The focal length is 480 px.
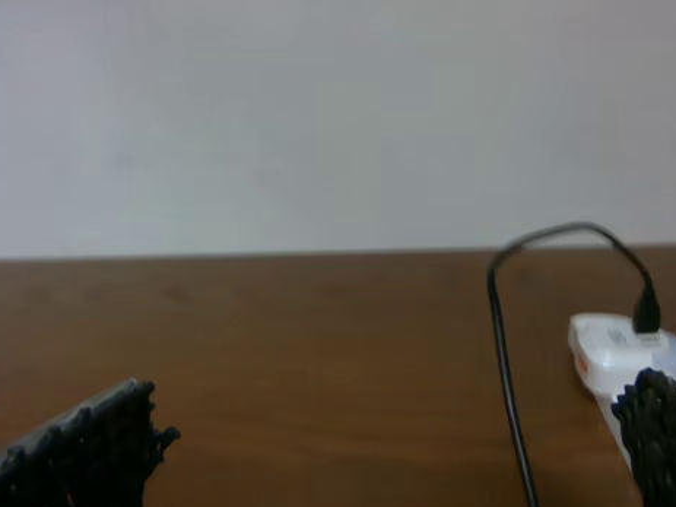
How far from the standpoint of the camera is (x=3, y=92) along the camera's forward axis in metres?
0.643

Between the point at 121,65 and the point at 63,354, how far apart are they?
1.141 feet

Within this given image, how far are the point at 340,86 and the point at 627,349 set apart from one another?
41.8cm

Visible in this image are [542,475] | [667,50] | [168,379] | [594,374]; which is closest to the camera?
[542,475]

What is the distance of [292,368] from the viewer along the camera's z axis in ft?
1.438

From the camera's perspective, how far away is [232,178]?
0.637 meters

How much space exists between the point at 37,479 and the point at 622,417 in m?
0.103

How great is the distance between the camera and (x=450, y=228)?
618 millimetres

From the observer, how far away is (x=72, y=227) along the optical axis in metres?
0.713

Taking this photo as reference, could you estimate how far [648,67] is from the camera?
50.2 centimetres

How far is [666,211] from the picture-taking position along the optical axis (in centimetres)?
56.2

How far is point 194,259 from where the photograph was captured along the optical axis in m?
0.701

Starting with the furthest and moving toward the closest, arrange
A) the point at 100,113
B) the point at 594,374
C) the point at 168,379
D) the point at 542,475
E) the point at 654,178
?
the point at 100,113 → the point at 654,178 → the point at 168,379 → the point at 594,374 → the point at 542,475

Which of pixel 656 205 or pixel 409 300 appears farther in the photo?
pixel 656 205

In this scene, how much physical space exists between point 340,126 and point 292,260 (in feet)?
0.629

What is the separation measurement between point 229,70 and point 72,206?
0.312m

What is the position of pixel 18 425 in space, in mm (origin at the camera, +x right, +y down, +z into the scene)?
(-266, 144, 418)

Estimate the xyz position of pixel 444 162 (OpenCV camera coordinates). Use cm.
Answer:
(13.4, -11.4, 58.4)

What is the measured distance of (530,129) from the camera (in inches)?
21.69

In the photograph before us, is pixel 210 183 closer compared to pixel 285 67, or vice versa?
pixel 285 67

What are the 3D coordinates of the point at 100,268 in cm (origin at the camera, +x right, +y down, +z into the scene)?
(-34.0, 2.1, 70.9)

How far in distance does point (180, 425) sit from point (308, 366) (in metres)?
0.116

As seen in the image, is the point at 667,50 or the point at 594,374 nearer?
the point at 594,374
